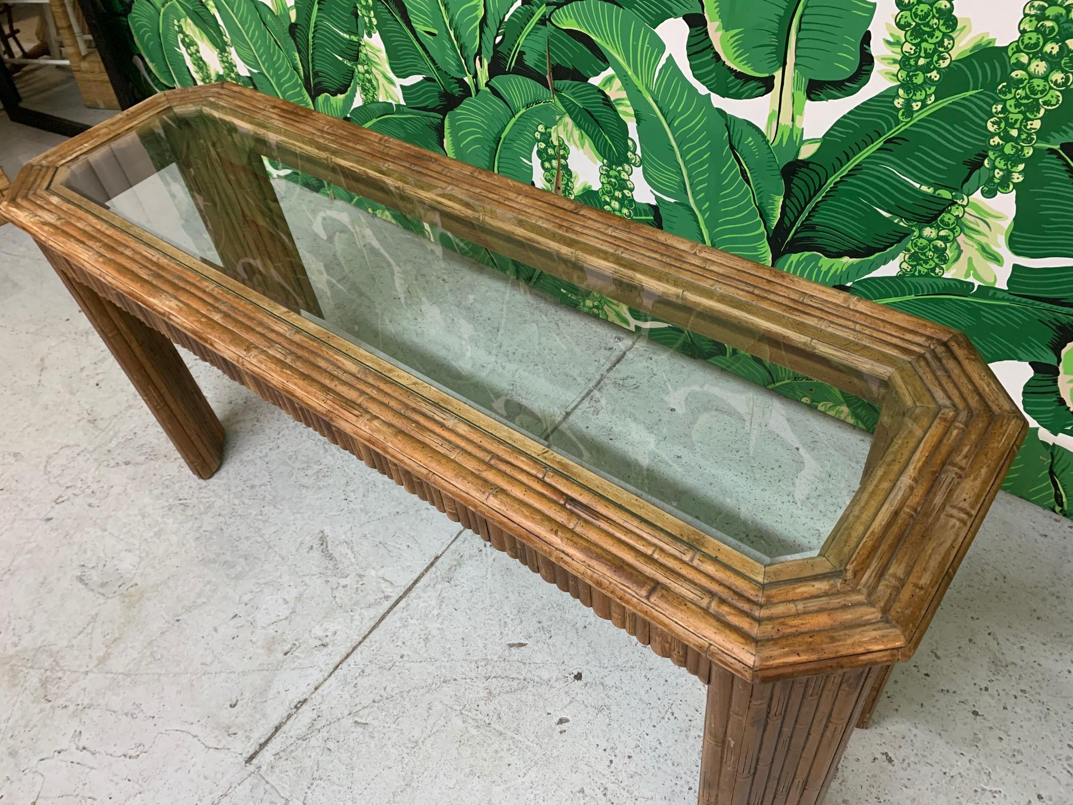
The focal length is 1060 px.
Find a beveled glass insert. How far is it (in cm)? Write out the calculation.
Location: (506, 333)
Opposite edges: (95, 153), (848, 500)
Apparent size = √((848 − 95)² + (500 − 153)²) = 829 px
Actual size ≈ 114.5 cm
Distance = focal length × actual size / apparent size = 1060 × 114.5 / 829 = 146.4 cm
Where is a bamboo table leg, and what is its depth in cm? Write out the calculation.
Location: (155, 375)
Opposite edges: (39, 244), (219, 465)
Apparent size = √((219 − 39)² + (465 − 244)²) = 285 px
Actual size ≈ 51.0 cm
Distance = focal length × actual size / apparent size = 1060 × 51.0 / 285 = 189.7 cm
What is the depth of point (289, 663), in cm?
172.9
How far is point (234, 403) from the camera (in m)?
2.169
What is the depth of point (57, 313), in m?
2.476
